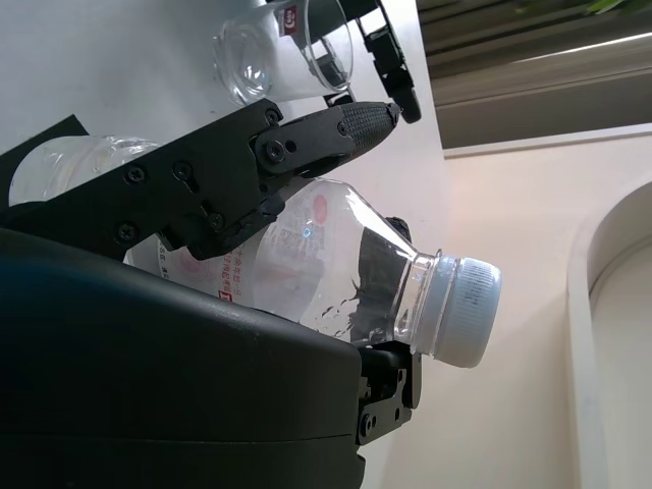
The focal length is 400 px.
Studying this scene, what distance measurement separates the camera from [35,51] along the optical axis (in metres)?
0.20

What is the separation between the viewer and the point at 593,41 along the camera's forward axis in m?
1.97

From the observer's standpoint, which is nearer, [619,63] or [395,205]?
[395,205]

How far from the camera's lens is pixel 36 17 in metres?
0.20

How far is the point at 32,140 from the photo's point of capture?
0.20 m

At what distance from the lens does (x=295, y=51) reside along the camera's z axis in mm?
284

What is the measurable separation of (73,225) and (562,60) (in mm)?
2498

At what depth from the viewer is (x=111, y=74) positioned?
0.24 meters

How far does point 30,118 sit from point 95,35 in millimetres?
65

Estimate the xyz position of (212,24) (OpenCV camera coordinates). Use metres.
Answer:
(-0.092, -0.167, 0.301)

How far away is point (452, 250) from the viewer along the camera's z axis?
785 millimetres

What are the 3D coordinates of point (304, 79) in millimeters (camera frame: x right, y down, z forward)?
(-23, -124, 298)

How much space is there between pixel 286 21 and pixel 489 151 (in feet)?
2.27

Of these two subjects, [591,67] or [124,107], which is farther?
[591,67]

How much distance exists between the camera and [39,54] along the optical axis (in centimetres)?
20.4

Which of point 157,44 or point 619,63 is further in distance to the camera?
point 619,63
